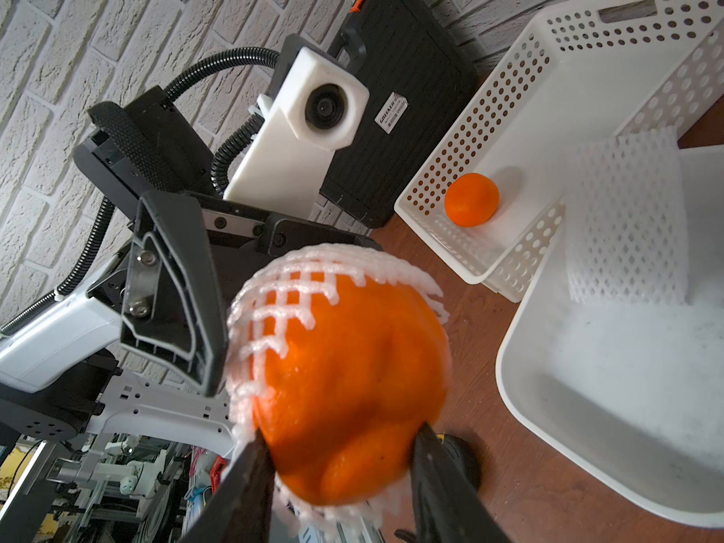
Operator: What would it take, sideways and vertically, for the arm to point at the orange near (348, 375), in millimeters?
Robot: right by 0, then up by 23
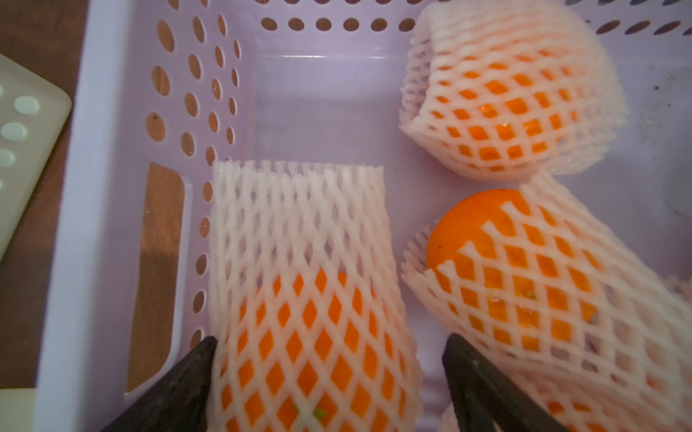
Operator: What would it take, sideways and vertically, for the arm to point at the oranges near (479, 221), in millimeters?
Robot: right by 57, then up by 42
